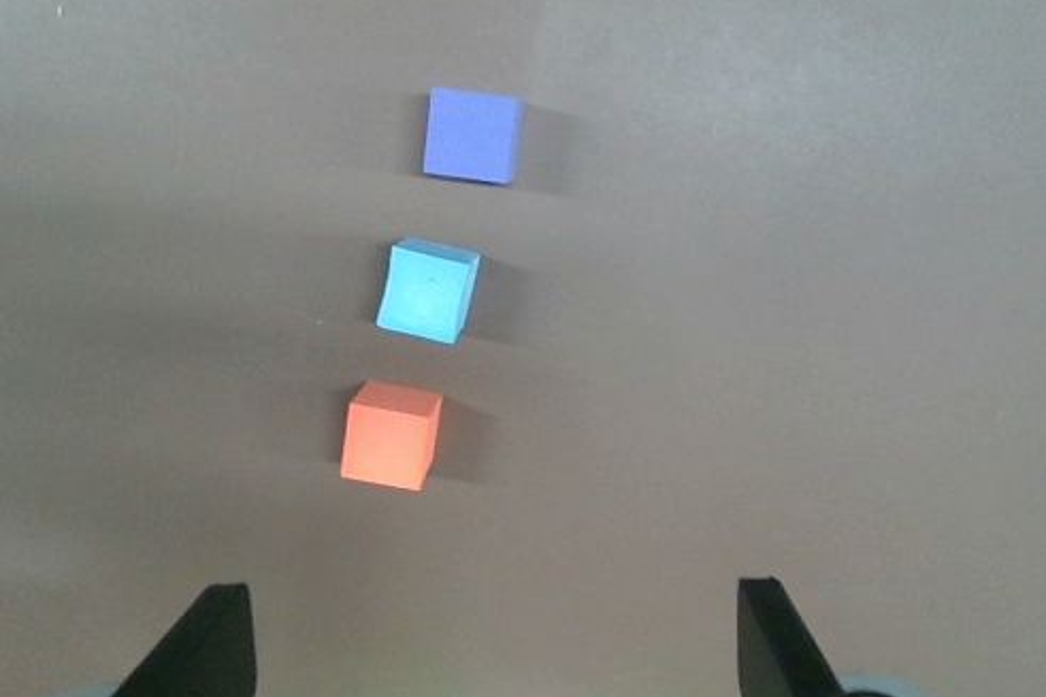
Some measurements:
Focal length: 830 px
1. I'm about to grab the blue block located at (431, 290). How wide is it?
6.3cm
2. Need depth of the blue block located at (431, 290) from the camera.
60.0cm
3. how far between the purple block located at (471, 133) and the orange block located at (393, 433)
23.2cm
